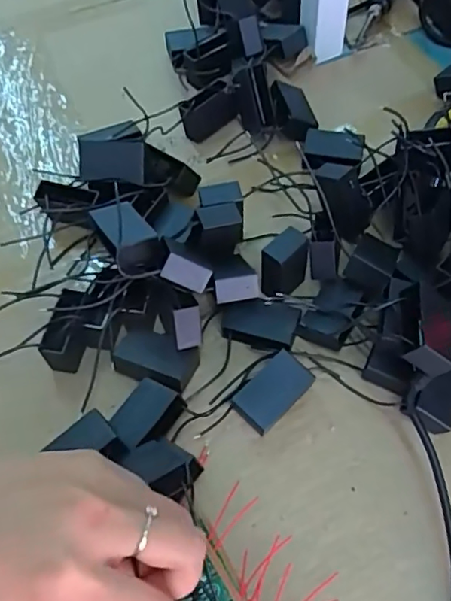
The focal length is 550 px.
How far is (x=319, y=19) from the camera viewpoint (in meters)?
0.50

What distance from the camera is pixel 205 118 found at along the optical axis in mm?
480

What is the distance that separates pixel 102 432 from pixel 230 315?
12.2 centimetres

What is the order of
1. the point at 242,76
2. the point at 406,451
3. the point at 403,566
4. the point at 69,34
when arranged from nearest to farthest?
the point at 403,566 → the point at 406,451 → the point at 242,76 → the point at 69,34

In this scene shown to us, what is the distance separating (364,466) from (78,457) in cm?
17.2

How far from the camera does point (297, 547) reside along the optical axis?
0.981ft

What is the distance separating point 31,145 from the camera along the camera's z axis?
493 mm

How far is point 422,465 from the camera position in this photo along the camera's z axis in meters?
0.32

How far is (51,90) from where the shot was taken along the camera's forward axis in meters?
0.53

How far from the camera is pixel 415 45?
1.778 ft

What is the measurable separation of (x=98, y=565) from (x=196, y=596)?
0.266 ft

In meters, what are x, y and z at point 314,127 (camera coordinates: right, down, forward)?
(0.074, -0.140, 0.460)

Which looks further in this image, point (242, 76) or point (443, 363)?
point (242, 76)

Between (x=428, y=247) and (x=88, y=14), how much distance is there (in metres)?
0.43

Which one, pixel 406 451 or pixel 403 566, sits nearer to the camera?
pixel 403 566

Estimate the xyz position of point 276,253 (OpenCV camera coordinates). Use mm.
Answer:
(34, -30, 358)

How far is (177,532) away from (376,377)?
179 mm

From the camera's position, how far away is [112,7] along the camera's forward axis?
59.6 centimetres

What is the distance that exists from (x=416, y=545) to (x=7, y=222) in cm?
36.9

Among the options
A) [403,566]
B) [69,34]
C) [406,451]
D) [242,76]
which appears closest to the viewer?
[403,566]

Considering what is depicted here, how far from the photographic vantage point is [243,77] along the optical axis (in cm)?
45.7

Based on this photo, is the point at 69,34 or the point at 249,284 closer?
the point at 249,284

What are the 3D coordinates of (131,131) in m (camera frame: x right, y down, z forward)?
(-0.072, -0.130, 0.449)
